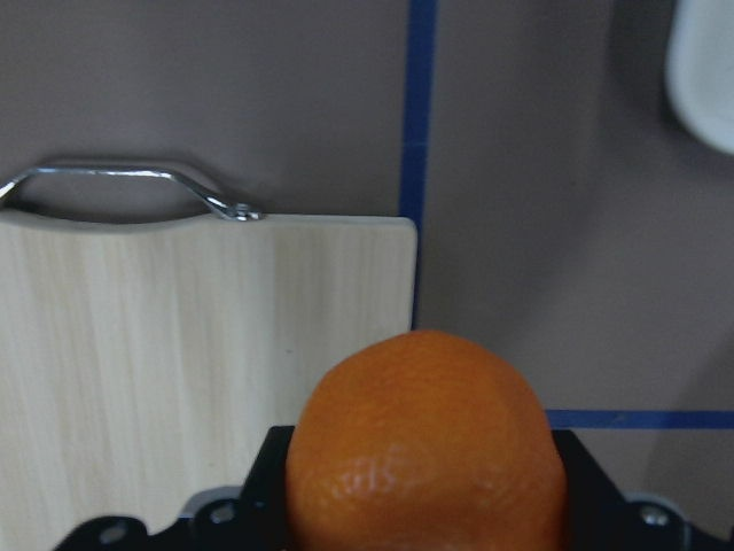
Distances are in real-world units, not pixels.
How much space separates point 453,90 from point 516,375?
0.11m

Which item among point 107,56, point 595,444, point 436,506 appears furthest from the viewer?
point 595,444

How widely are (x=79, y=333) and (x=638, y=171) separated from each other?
24.2cm

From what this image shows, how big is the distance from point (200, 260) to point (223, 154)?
0.04m

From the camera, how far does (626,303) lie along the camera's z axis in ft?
0.76

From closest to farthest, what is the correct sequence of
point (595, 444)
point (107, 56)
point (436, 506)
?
point (436, 506) → point (107, 56) → point (595, 444)

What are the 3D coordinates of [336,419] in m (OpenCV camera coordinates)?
(-0.009, 0.039, 0.142)

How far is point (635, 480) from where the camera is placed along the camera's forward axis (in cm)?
25.8

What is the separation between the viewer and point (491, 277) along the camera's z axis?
228 mm

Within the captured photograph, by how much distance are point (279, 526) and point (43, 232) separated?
16.4 centimetres

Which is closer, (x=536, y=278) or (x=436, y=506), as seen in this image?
(x=436, y=506)

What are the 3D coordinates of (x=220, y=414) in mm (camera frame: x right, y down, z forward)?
(-69, 64, 242)

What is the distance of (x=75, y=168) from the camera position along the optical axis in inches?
8.48

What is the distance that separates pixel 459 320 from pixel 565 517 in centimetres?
11.6

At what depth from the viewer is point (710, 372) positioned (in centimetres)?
23.9

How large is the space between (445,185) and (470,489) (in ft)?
0.41

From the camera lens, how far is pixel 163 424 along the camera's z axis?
0.802 feet

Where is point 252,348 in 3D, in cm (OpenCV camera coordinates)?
(-5.1, 3.2, 22.9)

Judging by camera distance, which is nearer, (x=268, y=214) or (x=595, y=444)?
(x=268, y=214)

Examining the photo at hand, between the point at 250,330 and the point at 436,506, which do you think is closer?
the point at 436,506

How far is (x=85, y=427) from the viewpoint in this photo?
24.6 cm

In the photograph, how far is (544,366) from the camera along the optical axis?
24.1 cm

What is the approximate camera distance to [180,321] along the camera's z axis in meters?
0.23
